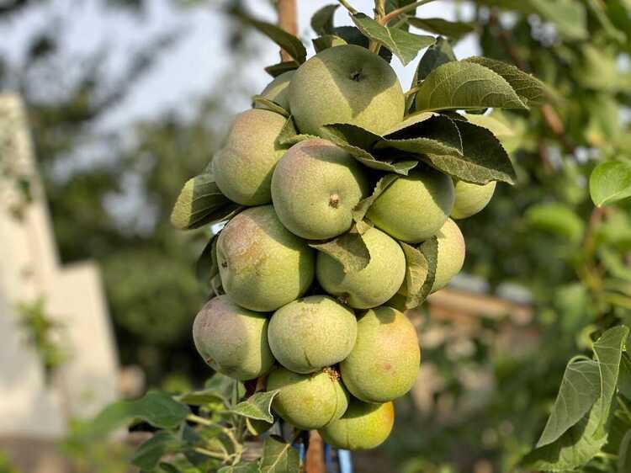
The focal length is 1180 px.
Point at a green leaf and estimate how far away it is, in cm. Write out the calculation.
Location: (136, 411)
Opposite edges: (79, 427), (187, 406)
Apparent size = √((187 − 79)² + (427 − 406)²) = 110 px
True size ≈ 7.9 cm
Depth = focal length × true size ÷ apparent size = 1180 × 7.9 ÷ 110 = 84.7 cm
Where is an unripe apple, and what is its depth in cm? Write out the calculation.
Location: (346, 91)
Opposite edges: (289, 90), (402, 92)
Apparent size = √((402 − 289)² + (92 − 90)²) = 113 px
True size ≈ 6.7 cm
Depth = focal length × true size ÷ apparent size = 1180 × 6.7 ÷ 113 = 70.0 cm
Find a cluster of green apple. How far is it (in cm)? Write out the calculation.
Location: (308, 284)
Opposite edges: (325, 439), (331, 49)
Apparent size = √((331 − 325)² + (439 − 49)²) = 390 px
True size ≈ 23.5 cm
Depth = focal length × true size ÷ apparent size = 1180 × 23.5 ÷ 390 = 71.1 cm
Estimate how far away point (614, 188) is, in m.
0.75
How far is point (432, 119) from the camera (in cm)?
70.1
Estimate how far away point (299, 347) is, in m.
0.69
